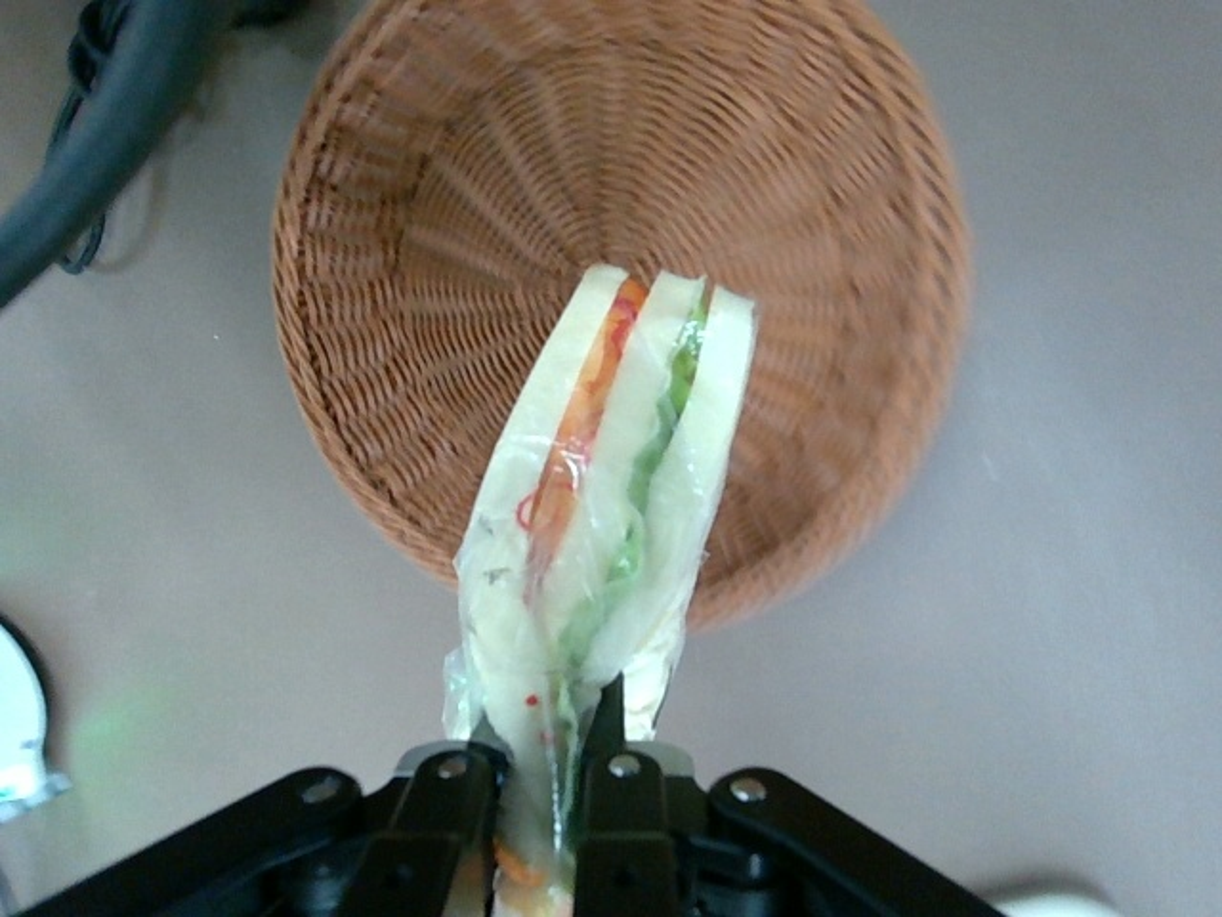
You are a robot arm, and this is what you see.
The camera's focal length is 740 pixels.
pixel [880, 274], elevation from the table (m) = 0.031
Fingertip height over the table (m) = 0.214
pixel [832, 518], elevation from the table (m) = 0.053
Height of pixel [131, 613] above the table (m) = 0.000
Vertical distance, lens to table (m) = 0.352
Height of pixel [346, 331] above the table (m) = 0.034
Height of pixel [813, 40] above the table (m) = 0.044
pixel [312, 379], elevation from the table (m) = 0.052
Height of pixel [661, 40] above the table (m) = 0.016
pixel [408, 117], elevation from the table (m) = 0.028
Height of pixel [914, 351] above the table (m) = 0.051
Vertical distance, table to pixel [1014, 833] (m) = 0.000
